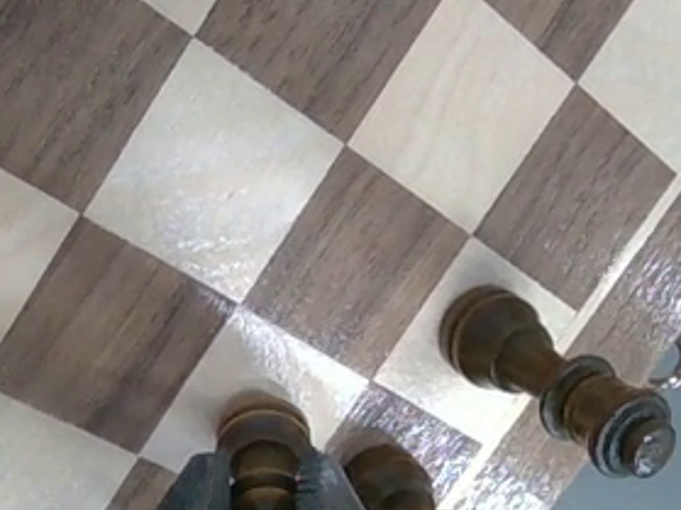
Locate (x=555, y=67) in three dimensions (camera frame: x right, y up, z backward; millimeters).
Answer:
(35, 31, -165)

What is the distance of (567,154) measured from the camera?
171 mm

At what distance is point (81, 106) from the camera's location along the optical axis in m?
0.14

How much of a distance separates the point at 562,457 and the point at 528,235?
0.05 meters

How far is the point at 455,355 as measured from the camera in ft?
0.56

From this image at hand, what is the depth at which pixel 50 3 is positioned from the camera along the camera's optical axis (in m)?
0.13

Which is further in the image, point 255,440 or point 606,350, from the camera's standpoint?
point 606,350

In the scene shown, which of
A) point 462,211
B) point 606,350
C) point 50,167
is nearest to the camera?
point 50,167

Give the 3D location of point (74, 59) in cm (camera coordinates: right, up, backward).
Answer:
(-3.7, 2.7, -13.4)

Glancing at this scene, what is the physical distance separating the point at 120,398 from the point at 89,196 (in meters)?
0.03

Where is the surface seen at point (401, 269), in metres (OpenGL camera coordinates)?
(0.010, -0.003, -0.165)

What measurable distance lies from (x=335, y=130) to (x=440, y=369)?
50 mm

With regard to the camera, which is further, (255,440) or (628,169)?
(628,169)

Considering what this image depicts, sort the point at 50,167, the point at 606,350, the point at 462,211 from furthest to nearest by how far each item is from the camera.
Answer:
the point at 606,350 → the point at 462,211 → the point at 50,167

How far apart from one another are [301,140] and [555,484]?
0.09 metres

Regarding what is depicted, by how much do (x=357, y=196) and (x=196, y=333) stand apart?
3.4 centimetres

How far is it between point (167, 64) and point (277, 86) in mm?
17

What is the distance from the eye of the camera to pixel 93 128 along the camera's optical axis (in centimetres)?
13.8

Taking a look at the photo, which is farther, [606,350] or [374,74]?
[606,350]

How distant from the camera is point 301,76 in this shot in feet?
0.49

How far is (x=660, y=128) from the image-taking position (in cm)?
17.8

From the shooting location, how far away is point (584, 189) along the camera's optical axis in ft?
0.57

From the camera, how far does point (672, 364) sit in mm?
205
